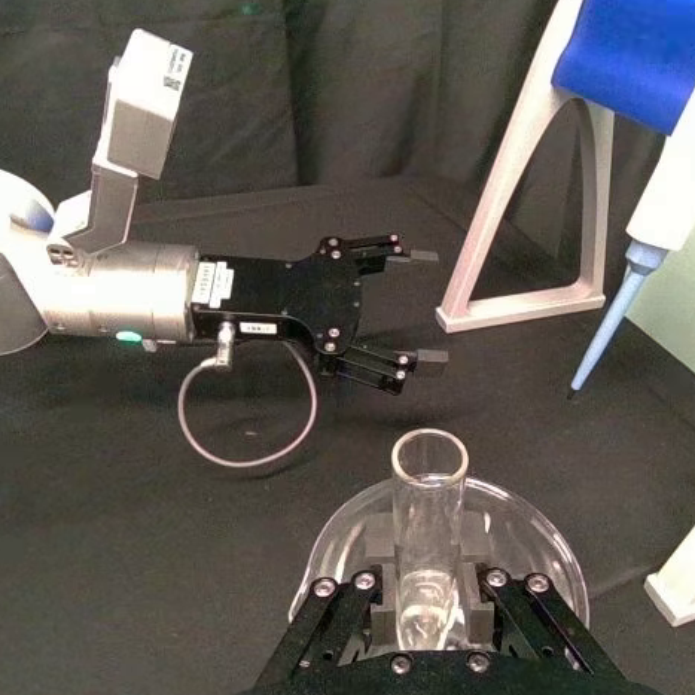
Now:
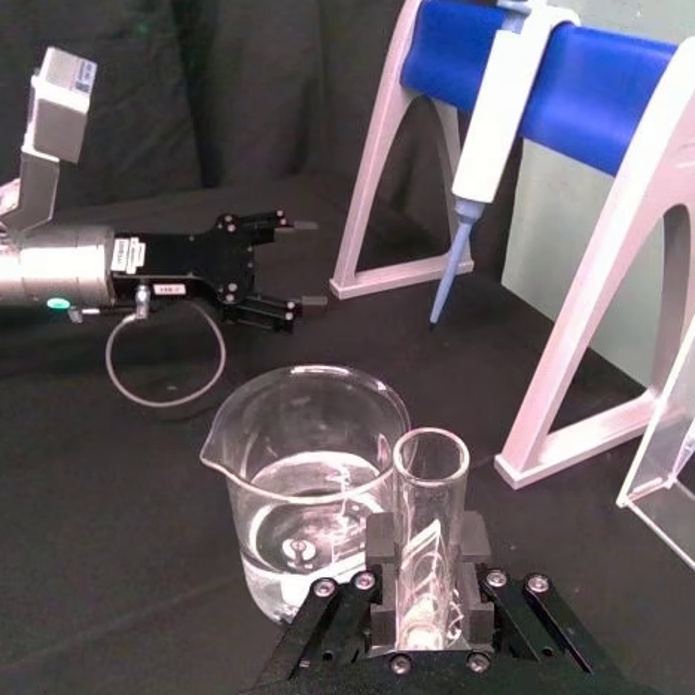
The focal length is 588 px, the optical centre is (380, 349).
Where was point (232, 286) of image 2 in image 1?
[334, 331]
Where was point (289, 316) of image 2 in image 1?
[400, 374]
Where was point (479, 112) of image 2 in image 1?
[682, 131]
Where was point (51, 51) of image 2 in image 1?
[136, 38]
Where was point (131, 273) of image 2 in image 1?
[215, 307]
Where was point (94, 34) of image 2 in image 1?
[195, 14]
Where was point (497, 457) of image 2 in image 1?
[650, 577]
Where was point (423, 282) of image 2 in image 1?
[543, 317]
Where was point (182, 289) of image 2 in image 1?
[273, 329]
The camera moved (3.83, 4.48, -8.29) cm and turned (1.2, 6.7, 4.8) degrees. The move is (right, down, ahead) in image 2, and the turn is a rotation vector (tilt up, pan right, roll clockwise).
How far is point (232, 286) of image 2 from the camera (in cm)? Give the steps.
Same point in image 1: (334, 331)
Lens distortion: small
Without the rotation = (334, 331) rotated by (-1.2, -6.7, -4.8) degrees = (263, 350)
Parallax in y = 350 - 286 = 64 px
Pixels from centre = 350 - 349 = 1 px
Depth = (focal length * move down - pixels from centre * move ahead) / parallax = (588 * 4.48 - 1 * (-8.29)) / 64 = (2634.24 - (-8.29)) / 64 = 2642.53 / 64 = 41.3 cm
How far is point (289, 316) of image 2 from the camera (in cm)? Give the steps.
Same point in image 1: (400, 374)
Lens distortion: small
Without the rotation = (400, 374) rotated by (-1.2, -6.7, -4.8) degrees = (334, 388)
Parallax in y = 388 - 316 = 72 px
Pixels from centre = 388 - 349 = 39 px
Depth = (focal length * move down - pixels from centre * move ahead) / parallax = (588 * 4.48 - 39 * (-8.29)) / 72 = (2634.24 - (-323.31)) / 72 = 2957.55 / 72 = 41.1 cm
